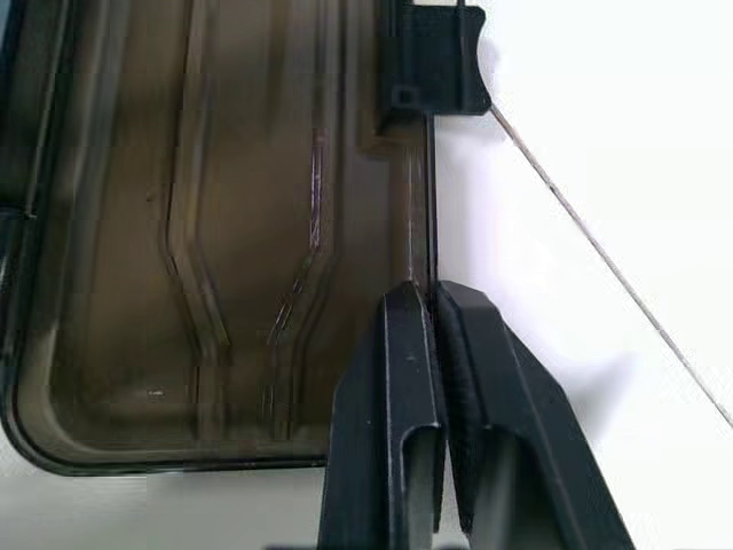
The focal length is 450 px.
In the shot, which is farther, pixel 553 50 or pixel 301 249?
pixel 553 50

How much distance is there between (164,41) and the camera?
0.362 feet

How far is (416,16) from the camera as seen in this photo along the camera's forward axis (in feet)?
0.377

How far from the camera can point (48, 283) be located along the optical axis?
0.092m

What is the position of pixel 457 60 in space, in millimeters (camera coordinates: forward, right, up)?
(114, 24, 54)

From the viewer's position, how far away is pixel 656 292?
126 mm

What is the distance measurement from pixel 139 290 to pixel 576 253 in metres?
0.110

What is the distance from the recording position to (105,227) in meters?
0.098

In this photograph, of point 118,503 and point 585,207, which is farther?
point 585,207

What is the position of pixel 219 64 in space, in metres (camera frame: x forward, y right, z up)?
(0.111, -0.035, 0.052)

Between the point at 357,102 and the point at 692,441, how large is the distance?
0.402 feet

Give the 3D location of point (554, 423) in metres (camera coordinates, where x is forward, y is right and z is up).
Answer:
(0.060, 0.026, -0.020)

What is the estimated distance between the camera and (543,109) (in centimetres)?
13.2

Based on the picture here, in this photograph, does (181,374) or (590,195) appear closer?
(181,374)

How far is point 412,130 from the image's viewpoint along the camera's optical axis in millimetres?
112

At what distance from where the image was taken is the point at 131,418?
8.9 centimetres

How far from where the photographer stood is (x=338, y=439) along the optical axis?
2.33 inches

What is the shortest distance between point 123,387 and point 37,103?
0.064 m

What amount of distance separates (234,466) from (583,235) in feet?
0.349

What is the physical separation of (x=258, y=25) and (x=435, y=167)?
2.30 inches

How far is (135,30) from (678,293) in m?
0.161
